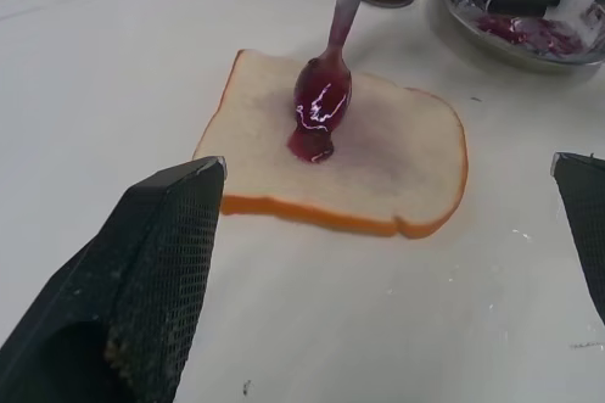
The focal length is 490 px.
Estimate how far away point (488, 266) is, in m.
0.220
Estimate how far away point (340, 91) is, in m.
0.240
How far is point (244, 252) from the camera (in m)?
0.204
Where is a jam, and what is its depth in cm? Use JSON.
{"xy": [323, 87], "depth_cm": 23.8}
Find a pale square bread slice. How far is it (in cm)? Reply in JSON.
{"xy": [393, 175], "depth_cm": 23.9}
